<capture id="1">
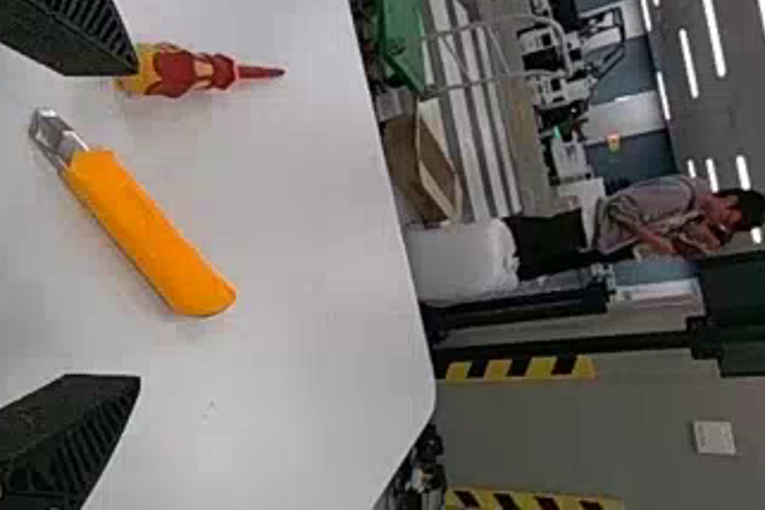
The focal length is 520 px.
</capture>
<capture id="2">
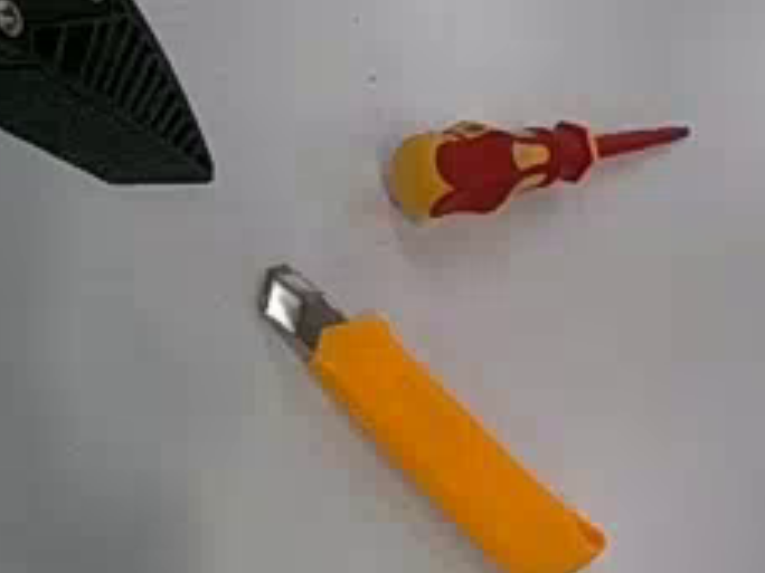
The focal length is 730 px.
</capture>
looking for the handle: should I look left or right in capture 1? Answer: Left
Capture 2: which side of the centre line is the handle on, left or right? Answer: Right
